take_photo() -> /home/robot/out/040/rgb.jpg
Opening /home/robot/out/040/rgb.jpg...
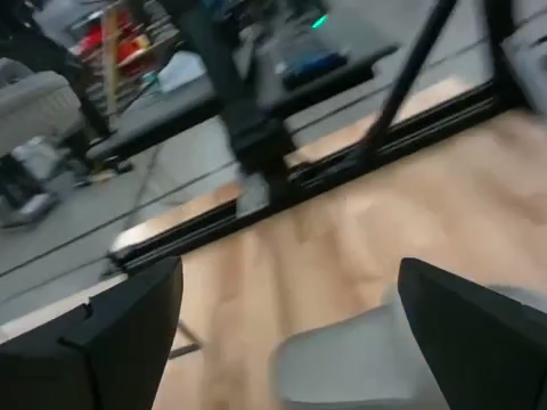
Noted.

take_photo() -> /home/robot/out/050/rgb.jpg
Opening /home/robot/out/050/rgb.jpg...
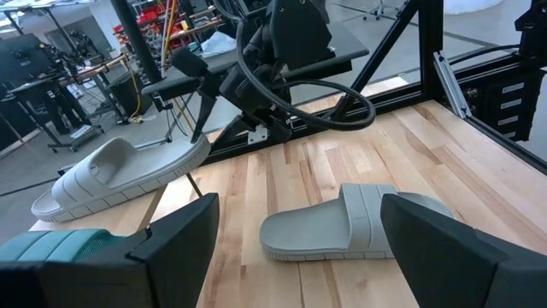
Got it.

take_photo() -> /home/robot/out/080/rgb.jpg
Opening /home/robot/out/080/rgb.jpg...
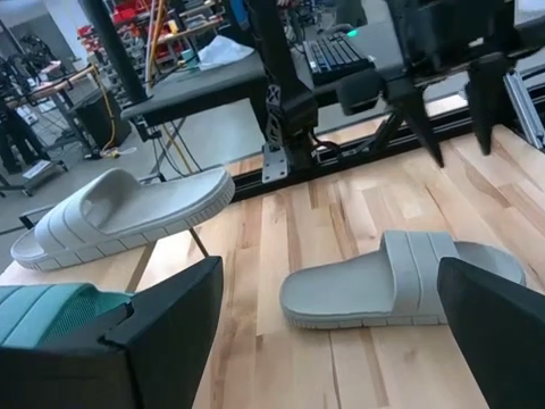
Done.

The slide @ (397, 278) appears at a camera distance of thirty-five centimetres.
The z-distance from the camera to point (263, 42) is fifty-six centimetres.
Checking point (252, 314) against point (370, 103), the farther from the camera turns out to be point (252, 314).
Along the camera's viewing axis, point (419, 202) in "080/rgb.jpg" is fifty-three centimetres out.
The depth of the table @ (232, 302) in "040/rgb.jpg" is fifty centimetres.
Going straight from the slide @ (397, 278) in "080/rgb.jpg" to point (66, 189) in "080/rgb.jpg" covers three hundred seventy-two centimetres.
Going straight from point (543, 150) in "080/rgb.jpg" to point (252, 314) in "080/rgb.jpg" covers forty-nine centimetres.
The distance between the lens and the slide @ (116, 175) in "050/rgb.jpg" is thirty-seven centimetres.
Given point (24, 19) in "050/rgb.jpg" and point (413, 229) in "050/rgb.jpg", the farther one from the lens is point (24, 19) in "050/rgb.jpg".
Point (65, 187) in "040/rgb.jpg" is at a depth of three hundred eighty-nine centimetres.
